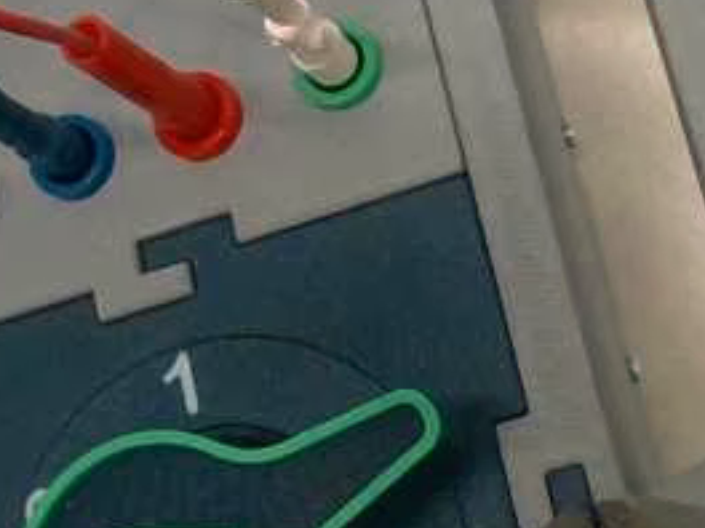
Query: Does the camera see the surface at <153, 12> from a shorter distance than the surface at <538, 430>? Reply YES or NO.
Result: NO
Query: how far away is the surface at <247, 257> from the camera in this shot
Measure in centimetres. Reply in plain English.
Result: Estimated at 17.4 centimeters.
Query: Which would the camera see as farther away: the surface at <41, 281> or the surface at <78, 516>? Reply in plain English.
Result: The surface at <41, 281>, by depth.
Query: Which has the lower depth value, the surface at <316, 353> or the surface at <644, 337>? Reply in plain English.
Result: Closer: the surface at <316, 353>
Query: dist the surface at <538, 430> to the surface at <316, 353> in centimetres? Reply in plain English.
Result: ~3.5 centimeters
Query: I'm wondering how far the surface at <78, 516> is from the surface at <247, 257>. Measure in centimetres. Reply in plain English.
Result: About 4.5 centimeters, straight-line.
